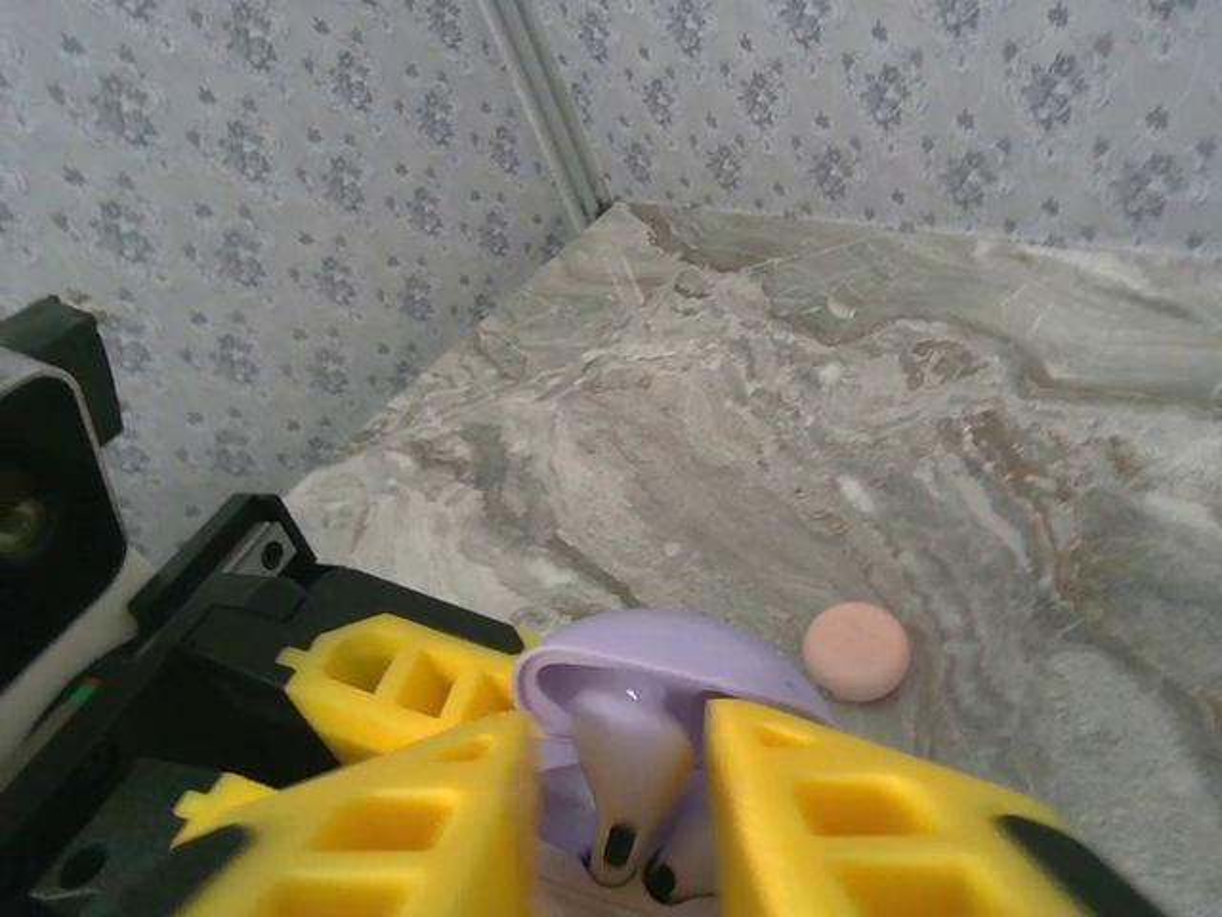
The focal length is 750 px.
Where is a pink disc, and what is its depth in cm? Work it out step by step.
Pixel: (854, 644)
Edges: (820, 614), (894, 688)
Apparent span = sqrt((894 - 820)^2 + (688 - 614)^2) = 105 px
True span: about 4.8 cm
Distance = focal length * true span / apparent span = 750 * 4.8 / 105 = 34.3 cm
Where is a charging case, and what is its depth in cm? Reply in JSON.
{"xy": [690, 660], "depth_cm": 10.0}
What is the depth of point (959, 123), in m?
0.532
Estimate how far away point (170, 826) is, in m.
0.102
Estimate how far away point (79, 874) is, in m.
0.101
